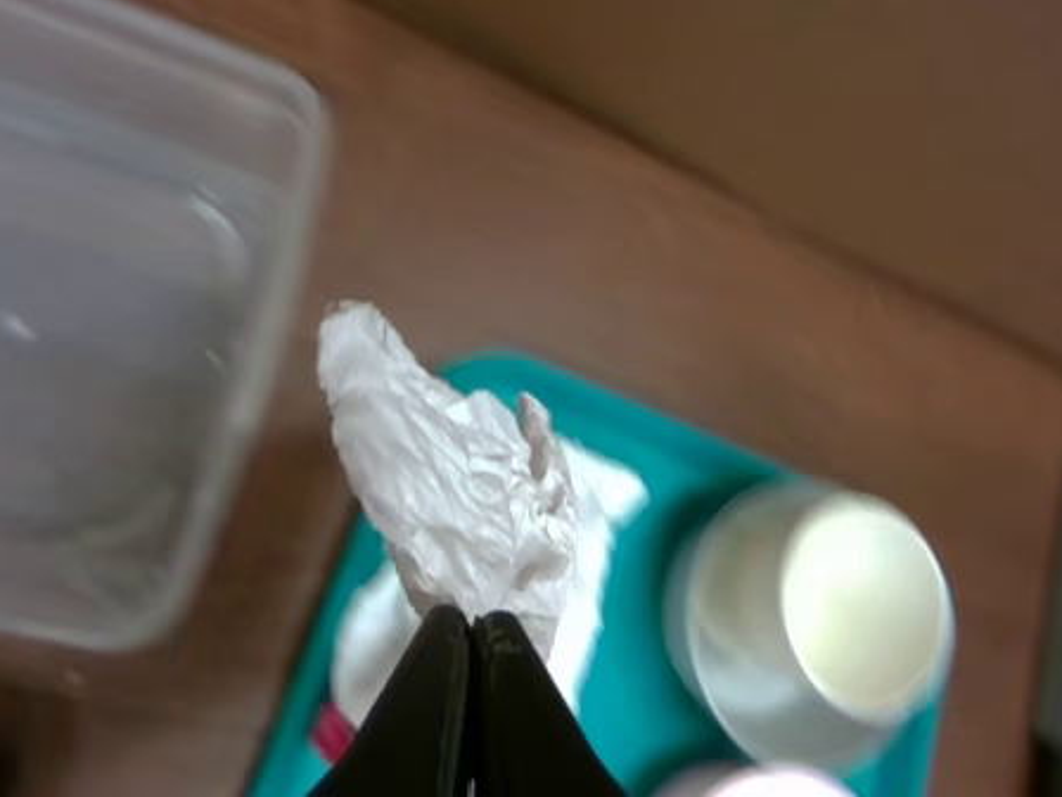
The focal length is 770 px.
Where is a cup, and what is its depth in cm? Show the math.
Pixel: (811, 622)
Edge pixels: (714, 715), (907, 522)
Span in pixels = √((907 - 714)² + (715 - 522)²) = 273 px
Real span ≈ 11.0 cm
Distance = focal length × real span / span in pixels = 770 × 11.0 / 273 = 31.0 cm
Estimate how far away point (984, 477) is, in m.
0.430
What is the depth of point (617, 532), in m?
0.365
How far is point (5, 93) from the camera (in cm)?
31.7
